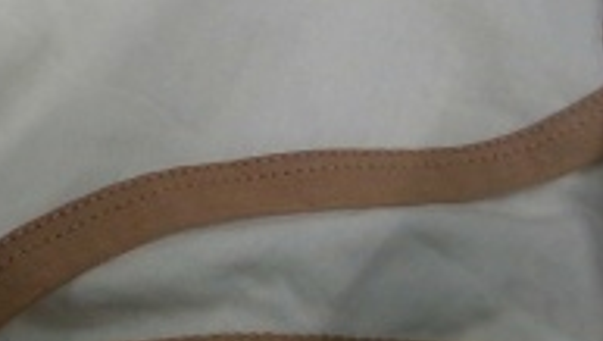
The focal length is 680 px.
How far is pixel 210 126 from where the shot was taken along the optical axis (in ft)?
0.451

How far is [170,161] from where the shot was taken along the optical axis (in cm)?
13.3

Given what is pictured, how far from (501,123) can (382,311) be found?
51 mm

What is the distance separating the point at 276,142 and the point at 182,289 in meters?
0.035

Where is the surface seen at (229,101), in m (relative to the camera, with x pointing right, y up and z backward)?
(-0.015, 0.014, -0.141)

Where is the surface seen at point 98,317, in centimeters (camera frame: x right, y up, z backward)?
(-3.5, -2.5, -11.8)

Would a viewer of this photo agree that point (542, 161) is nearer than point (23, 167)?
No

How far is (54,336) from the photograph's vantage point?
115 millimetres

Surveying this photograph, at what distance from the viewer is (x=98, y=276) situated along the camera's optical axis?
12.0cm

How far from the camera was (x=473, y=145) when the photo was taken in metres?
0.148

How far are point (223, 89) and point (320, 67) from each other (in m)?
0.022

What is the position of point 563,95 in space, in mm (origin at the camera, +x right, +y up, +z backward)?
(58, 17, -159)

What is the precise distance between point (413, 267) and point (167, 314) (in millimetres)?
47

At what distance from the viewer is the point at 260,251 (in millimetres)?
130

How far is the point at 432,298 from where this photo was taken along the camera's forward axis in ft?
0.438

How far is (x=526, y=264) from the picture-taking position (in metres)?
0.141

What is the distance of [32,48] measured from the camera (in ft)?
0.443

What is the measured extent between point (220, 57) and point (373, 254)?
0.169 feet

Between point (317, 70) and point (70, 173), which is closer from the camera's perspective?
point (70, 173)
